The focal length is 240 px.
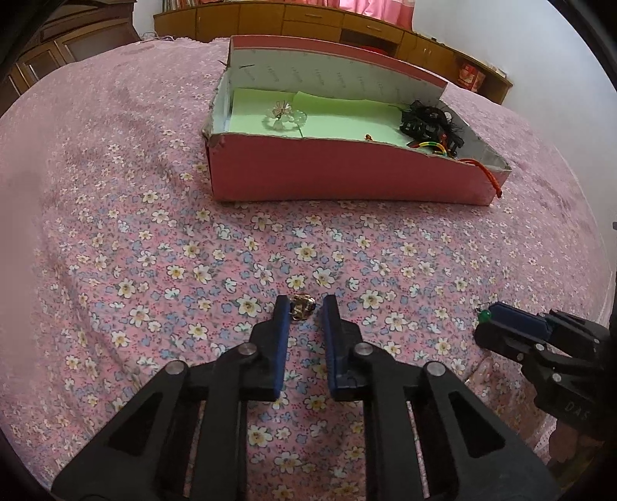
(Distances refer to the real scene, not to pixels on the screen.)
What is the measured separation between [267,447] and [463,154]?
0.327m

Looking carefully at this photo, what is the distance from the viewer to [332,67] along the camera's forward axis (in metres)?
0.199

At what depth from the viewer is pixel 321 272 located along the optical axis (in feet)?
0.412

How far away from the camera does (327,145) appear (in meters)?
0.111

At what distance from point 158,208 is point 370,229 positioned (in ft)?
0.444

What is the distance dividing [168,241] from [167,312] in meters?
0.041

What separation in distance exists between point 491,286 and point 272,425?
0.169 meters

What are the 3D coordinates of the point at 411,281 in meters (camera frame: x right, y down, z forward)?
(0.064, 0.021, 0.130)

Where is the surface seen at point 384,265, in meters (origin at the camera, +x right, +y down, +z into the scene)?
(0.047, 0.011, 0.134)

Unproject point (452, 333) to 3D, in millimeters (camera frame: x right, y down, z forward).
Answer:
(87, 51, 112)

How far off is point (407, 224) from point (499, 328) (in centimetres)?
9.4

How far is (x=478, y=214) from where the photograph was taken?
0.178m

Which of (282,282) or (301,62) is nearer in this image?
(282,282)

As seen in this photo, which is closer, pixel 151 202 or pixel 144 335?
pixel 144 335

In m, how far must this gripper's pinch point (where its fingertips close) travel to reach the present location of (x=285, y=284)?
0.021

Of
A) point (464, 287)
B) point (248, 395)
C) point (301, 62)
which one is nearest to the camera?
point (248, 395)

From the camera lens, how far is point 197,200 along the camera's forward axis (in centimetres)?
13.4

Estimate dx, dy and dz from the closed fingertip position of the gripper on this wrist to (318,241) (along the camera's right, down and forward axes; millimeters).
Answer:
(8, -38, 4)

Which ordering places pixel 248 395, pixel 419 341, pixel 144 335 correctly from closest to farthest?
pixel 248 395, pixel 144 335, pixel 419 341

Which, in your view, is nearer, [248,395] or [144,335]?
[248,395]

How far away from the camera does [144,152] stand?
5.90 inches

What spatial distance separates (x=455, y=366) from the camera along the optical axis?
10.1cm

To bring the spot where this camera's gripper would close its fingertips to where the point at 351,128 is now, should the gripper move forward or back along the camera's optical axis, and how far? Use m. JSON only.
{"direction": "forward", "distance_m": 0.088}

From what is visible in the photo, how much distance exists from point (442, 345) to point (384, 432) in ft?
0.293

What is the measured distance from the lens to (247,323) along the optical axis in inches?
4.14

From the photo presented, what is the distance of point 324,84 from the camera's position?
217 mm

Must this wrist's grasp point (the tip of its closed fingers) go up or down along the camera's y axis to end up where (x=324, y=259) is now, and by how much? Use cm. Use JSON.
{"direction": "up", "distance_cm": 2.7}
